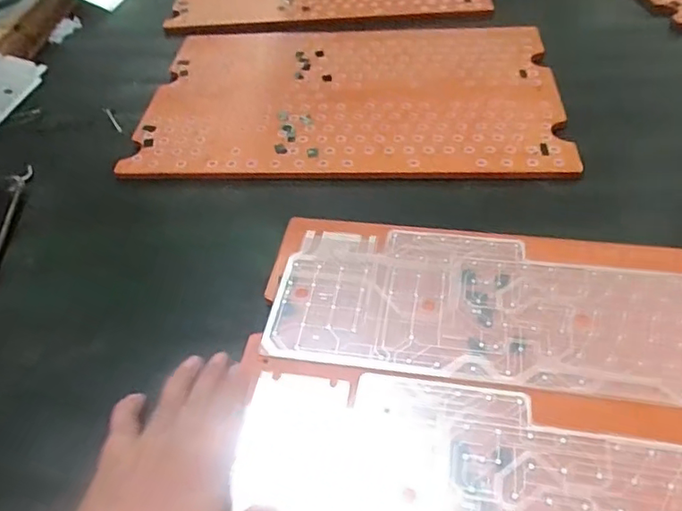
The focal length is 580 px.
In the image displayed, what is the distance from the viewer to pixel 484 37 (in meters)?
0.67

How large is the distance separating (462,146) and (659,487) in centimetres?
32.3

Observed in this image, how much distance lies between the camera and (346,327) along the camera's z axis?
1.334 feet

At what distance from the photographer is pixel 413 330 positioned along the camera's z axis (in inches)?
15.82

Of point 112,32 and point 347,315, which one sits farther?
point 112,32

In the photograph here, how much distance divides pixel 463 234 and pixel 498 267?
41 millimetres

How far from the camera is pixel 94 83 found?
2.102 ft

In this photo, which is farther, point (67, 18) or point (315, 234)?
point (67, 18)

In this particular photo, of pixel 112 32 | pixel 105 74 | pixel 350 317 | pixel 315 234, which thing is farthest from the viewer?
pixel 112 32

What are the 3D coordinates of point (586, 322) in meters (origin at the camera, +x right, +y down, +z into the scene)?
(0.168, 0.045, 0.396)

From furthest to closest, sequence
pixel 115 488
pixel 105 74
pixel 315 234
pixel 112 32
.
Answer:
pixel 112 32 > pixel 105 74 > pixel 315 234 > pixel 115 488

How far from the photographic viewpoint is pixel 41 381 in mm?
408

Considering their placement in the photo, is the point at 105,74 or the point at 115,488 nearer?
the point at 115,488

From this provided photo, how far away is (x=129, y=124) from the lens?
593mm

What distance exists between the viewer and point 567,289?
415mm

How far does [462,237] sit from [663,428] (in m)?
0.19

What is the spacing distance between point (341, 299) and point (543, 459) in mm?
168

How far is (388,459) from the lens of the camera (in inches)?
13.39

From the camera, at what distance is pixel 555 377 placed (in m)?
0.37

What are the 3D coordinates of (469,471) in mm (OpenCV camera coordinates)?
(74, 124, 334)

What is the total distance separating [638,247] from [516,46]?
30.7 cm

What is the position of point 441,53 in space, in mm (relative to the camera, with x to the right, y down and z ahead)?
(113, -228, 654)

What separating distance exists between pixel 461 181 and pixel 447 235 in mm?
82
